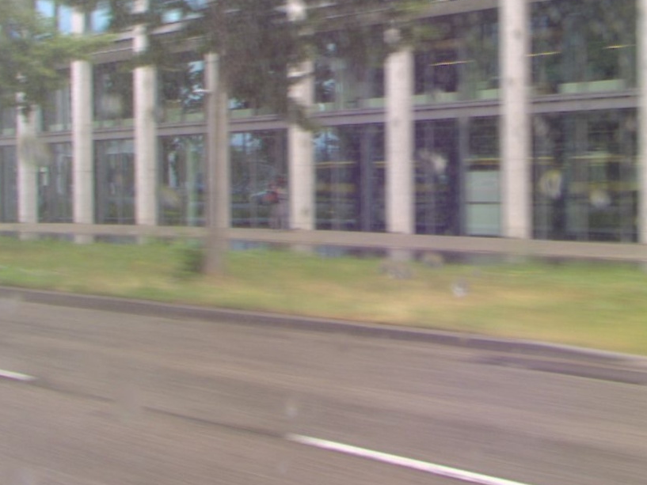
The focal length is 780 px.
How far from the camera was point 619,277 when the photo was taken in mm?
12129

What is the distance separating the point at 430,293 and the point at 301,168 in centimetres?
1479

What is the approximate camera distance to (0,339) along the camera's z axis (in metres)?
8.32

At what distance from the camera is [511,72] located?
67.1ft

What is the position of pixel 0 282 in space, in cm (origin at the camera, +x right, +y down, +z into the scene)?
(-498, 57, 1273)

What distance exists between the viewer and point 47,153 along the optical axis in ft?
120

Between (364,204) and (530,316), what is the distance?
19404mm

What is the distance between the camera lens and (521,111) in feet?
67.0

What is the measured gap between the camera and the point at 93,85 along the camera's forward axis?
105ft

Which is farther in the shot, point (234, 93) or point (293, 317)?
point (234, 93)

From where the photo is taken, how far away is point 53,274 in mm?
13537

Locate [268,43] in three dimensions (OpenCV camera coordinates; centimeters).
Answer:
(-94, -337, 1366)

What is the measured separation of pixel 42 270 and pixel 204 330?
5888mm

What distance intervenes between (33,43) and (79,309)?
398 inches

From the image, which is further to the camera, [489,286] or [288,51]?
[288,51]

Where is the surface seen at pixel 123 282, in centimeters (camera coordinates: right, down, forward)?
(-284, 53, 1159)

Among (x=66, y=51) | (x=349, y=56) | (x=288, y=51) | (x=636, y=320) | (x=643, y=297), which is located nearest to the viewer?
(x=636, y=320)

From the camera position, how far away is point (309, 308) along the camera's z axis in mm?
9413

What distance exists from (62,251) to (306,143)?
29.5ft

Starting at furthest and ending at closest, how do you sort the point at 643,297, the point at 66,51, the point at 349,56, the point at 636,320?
the point at 66,51
the point at 349,56
the point at 643,297
the point at 636,320

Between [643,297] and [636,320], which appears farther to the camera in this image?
[643,297]

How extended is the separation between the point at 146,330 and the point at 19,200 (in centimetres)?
3215

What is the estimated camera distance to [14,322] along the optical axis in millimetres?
9537
